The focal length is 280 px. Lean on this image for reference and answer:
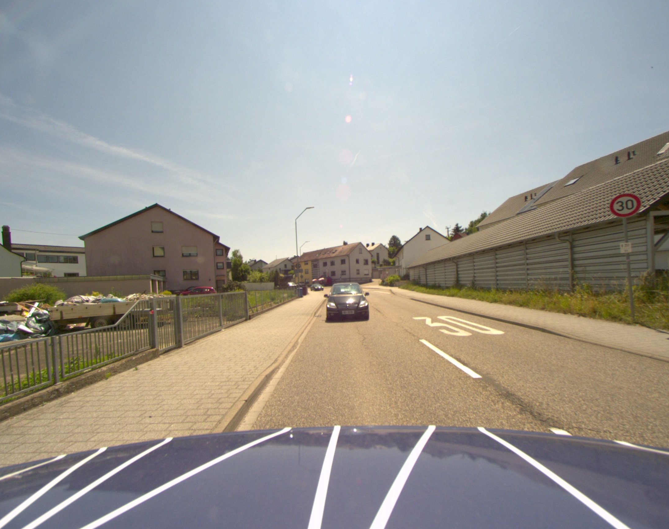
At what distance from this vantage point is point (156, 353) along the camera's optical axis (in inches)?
234

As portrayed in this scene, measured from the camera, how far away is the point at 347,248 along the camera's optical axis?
241 ft

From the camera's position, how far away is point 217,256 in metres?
39.7

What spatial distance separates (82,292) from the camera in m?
22.5

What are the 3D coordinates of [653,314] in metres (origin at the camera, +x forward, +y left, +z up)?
(6.87, -8.03, -1.26)

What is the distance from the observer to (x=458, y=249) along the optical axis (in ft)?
74.8

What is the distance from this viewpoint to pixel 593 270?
9785mm

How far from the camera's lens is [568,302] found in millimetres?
9094

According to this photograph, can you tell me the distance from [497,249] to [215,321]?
49.6 feet

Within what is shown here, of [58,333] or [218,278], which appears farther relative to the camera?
[218,278]

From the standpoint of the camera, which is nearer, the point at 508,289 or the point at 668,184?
the point at 668,184

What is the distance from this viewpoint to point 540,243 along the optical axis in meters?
12.5

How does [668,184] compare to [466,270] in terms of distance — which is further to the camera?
[466,270]

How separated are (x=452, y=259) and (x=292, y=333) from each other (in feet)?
53.7

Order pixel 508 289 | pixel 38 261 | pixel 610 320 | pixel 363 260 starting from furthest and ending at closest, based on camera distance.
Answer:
pixel 363 260
pixel 38 261
pixel 508 289
pixel 610 320

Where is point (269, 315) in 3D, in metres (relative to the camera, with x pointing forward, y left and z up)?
(14.46, 3.40, -2.69)

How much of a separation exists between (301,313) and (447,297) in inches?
394

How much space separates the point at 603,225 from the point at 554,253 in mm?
2851

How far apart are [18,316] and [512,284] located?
21420 mm

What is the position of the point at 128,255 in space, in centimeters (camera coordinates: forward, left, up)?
(3206, 2326, 95)

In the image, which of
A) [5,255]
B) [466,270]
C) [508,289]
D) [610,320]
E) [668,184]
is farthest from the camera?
[5,255]

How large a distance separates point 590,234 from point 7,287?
1380 inches

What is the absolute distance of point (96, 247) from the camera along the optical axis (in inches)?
1221
